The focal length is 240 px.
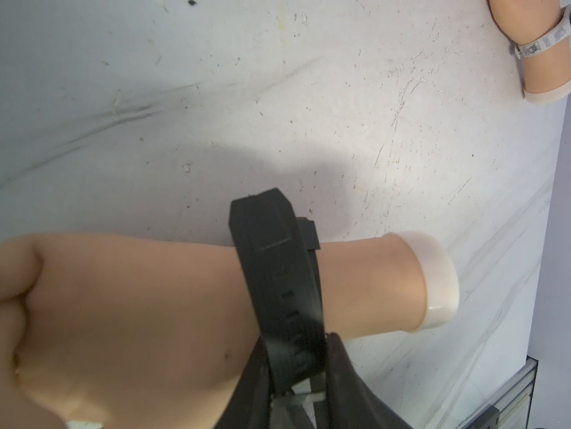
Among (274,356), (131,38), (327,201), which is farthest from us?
(327,201)

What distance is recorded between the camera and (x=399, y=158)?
8.03 inches

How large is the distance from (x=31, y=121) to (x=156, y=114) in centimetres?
4.3

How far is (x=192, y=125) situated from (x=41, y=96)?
54 mm

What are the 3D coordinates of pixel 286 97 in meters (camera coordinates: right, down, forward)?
(0.001, -0.067, 0.147)

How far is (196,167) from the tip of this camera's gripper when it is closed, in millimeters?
95

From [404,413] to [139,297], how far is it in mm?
301

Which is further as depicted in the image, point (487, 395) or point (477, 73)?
point (487, 395)

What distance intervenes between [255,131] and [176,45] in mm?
52

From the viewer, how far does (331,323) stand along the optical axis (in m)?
0.102

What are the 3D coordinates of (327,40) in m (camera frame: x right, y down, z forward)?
(0.028, -0.107, 0.156)

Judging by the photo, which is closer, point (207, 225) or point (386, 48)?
point (207, 225)

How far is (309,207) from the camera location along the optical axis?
0.540 ft

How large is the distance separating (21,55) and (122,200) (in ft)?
0.193

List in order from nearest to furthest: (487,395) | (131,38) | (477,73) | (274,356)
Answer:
1. (274,356)
2. (131,38)
3. (477,73)
4. (487,395)

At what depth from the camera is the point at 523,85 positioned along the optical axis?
309 millimetres

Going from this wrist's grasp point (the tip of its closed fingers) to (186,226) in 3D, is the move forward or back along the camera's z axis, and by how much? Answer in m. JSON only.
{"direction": "forward", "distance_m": 0.034}

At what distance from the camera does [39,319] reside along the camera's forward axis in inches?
3.35

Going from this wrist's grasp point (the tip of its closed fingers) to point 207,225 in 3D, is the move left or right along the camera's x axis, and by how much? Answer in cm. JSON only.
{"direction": "left", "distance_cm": 4.8}

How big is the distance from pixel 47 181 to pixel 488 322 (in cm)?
49.3

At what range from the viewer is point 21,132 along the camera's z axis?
9.8 cm

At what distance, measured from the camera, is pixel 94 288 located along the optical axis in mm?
90

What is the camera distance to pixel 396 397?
24.5 cm

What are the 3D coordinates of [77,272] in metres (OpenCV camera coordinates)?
(-0.073, 0.019, 0.090)

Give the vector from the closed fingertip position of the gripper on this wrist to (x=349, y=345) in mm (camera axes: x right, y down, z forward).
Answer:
(49, 54, 106)

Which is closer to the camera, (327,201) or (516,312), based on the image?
(327,201)

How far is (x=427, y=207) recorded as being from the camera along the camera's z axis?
23.2cm
